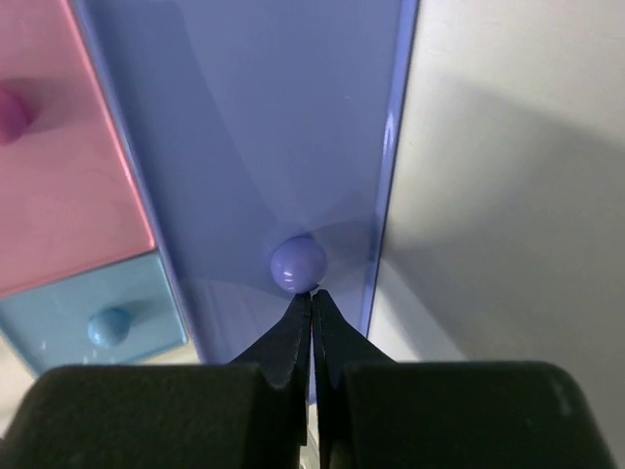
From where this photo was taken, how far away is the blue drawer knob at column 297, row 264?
About 13.0 centimetres.
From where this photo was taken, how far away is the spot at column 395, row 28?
About 10.5 centimetres.
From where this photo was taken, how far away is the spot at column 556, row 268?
About 8.4 centimetres.
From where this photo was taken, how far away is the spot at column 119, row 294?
About 19.5 centimetres.
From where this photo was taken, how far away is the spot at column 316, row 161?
About 12.0 centimetres.
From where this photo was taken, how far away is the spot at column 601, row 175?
About 7.0 centimetres.
